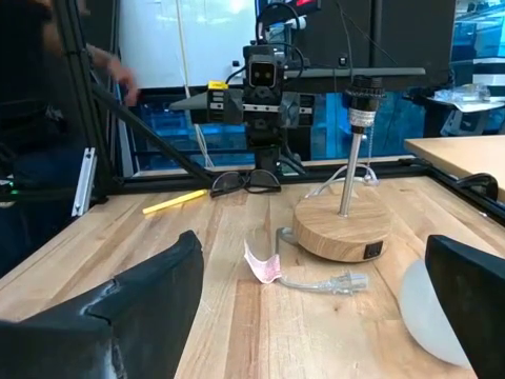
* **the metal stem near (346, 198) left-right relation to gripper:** right
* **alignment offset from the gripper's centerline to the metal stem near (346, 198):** 7.5 centimetres right, then 12.4 centimetres down
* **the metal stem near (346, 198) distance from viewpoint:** 48.5 centimetres
